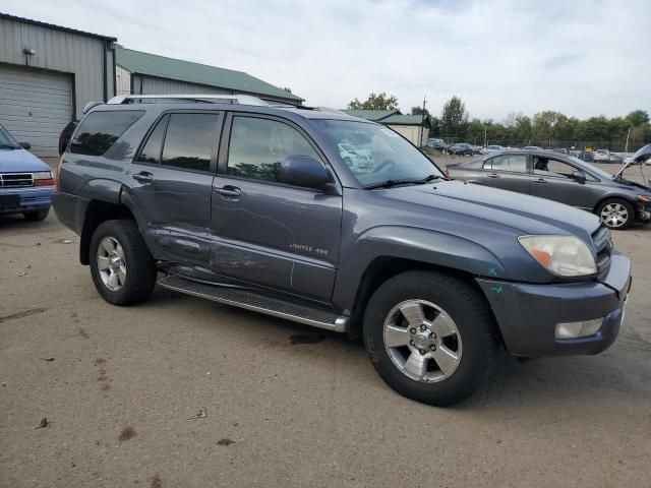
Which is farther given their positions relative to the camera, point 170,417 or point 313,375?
point 313,375

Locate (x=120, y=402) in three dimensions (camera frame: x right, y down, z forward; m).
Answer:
(-1.22, 0.94, 3.20)

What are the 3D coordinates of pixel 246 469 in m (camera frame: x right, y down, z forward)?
(-0.39, 1.10, 2.63)

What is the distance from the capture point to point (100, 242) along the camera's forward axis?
192 inches

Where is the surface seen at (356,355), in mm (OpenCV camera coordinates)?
(232, 832, 4027)

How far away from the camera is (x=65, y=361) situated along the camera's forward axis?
372 centimetres

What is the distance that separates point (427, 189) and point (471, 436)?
5.42 feet

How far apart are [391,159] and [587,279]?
5.67ft

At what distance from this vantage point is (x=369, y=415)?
10.4 ft

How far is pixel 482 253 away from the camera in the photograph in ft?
9.83

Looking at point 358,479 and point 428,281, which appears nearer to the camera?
point 358,479

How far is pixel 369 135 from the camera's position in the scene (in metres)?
4.29

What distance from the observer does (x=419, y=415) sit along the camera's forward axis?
126 inches

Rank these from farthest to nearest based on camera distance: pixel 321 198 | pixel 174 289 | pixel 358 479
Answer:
pixel 174 289, pixel 321 198, pixel 358 479

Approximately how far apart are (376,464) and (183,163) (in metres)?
2.80

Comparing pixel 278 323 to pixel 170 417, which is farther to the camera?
pixel 278 323

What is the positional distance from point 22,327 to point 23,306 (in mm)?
597

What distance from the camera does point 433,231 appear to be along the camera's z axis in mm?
3174

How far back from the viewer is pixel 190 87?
109 ft

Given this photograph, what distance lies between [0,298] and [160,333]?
1.87 m

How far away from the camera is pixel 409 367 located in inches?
131

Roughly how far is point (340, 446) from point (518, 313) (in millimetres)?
1198

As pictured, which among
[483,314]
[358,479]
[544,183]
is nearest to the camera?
[358,479]
